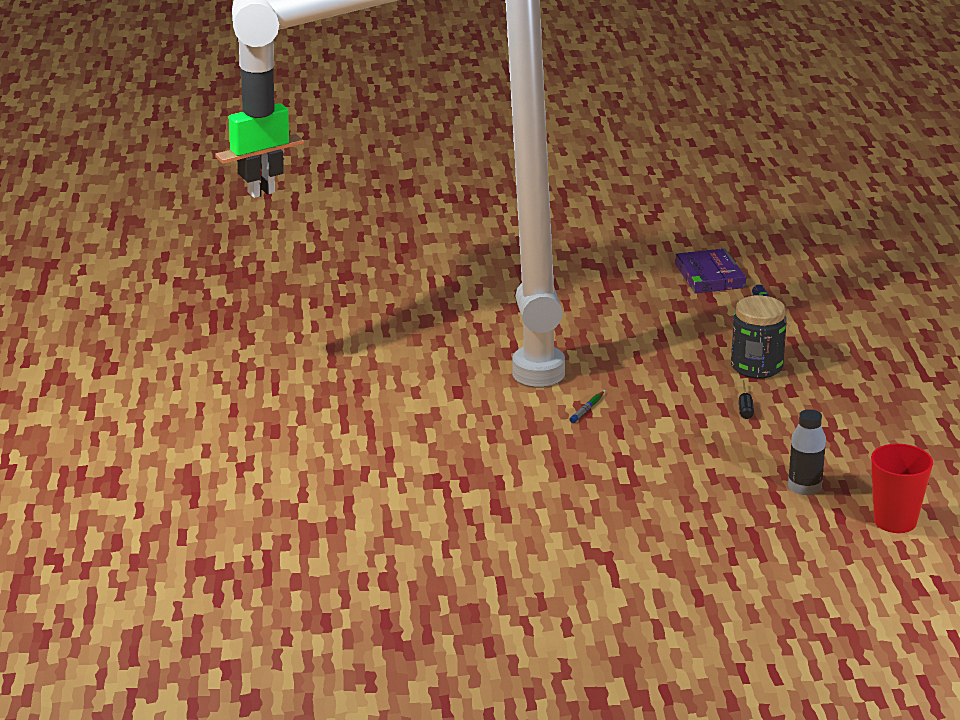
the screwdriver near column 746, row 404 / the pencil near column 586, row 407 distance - 0.23 meters
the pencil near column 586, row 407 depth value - 2.91 meters
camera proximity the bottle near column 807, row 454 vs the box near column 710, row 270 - The bottle
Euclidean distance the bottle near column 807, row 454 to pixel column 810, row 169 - 1.10 meters
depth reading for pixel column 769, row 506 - 2.69 meters
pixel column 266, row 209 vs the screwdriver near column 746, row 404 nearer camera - The screwdriver near column 746, row 404
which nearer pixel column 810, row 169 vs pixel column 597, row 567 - Pixel column 597, row 567
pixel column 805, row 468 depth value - 2.69 meters
